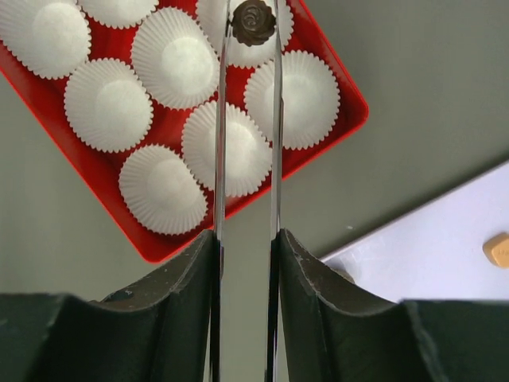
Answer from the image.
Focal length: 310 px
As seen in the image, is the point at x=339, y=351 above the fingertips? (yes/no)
No.
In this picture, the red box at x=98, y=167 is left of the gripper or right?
Left, no doubt.
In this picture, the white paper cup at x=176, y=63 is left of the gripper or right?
Left, no doubt.
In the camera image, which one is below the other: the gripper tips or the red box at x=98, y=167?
The gripper tips appear below the red box at x=98, y=167 in the camera image.
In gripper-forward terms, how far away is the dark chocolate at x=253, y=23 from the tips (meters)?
0.076 meters.
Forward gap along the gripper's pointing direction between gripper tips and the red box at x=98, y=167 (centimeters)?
9.8 centimeters from the fingertips.
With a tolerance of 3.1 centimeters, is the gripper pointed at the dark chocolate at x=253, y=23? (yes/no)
No.
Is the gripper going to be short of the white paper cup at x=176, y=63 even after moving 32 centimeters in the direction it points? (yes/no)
No.
